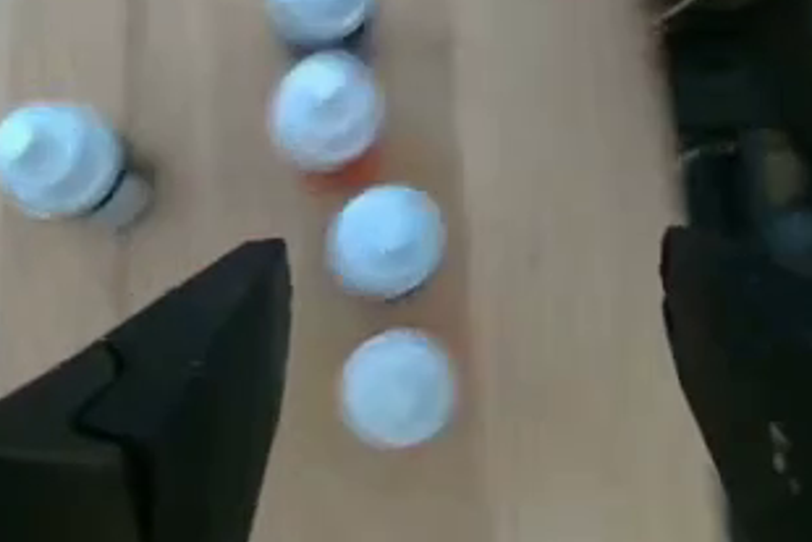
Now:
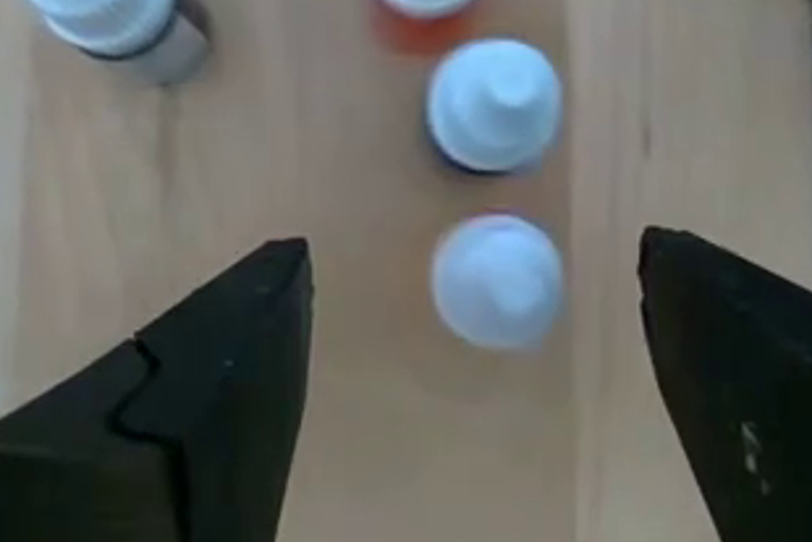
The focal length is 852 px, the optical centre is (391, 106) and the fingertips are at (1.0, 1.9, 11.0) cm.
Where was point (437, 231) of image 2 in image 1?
[347, 349]
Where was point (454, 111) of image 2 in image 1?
[351, 250]
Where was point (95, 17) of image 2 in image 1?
[52, 189]
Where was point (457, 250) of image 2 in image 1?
[364, 364]
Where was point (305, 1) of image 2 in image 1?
[236, 152]
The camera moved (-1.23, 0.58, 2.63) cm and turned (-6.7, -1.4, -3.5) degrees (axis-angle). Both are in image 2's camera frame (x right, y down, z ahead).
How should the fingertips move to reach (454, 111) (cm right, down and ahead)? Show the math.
In image 1: (351, 250)
Lens distortion: small
With the camera's turn undone = (351, 250) rotated by (6.7, 1.4, 3.5) degrees = (367, 147)
Parallax in x = 367 - 454 = -87 px
Pixels from centre = 367 - 391 = -24 px
Depth = (focal length · move right - pixels from centre · move ahead) / parallax = (852 · (-1.23) - (-24) · 2.63) / (-87) = (-1047.96 - (-63.12)) / (-87) = -984.84 / (-87) = 11.3 cm
Right of the camera = (x - centre x) · depth / focal length = (454 - 391) · 11.3 / 852 = 0.8 cm
Down from the camera = (y - centre y) · depth / focal length = (111 - 106) · 11.3 / 852 = 0.1 cm
Offset = (right, down, depth) - fingertips = (0.8, 0.1, 11.3) - (1.0, 1.9, 11.0) = (-0.2, -1.8, 0.3) cm
Between the fingers? maybe
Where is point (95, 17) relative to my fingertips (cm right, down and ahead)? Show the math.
In image 1: (52, 189)
Lens distortion: small
With the camera's turn undone = (52, 189) rotated by (6.7, 1.4, 3.5) degrees = (76, 69)
Parallax in y = 69 - 17 = 52 px
Pixels from centre = 69 - 106 = -37 px
Depth = (focal length · move down - pixels from centre · move ahead) / parallax = (852 · 0.58 - (-37) · 2.63) / 52 = (494.16 - (-97.31)) / 52 = 591.47 / 52 = 11.4 cm
Right of the camera = (x - centre x) · depth / focal length = (95 - 391) · 11.4 / 852 = -4.0 cm
Down from the camera = (y - centre y) · depth / focal length = (17 - 106) · 11.4 / 852 = -1.2 cm
Offset = (right, down, depth) - fingertips = (-4.0, -1.2, 11.4) - (1.0, 1.9, 11.0) = (-5.0, -3.1, 0.4) cm
Between the fingers? no
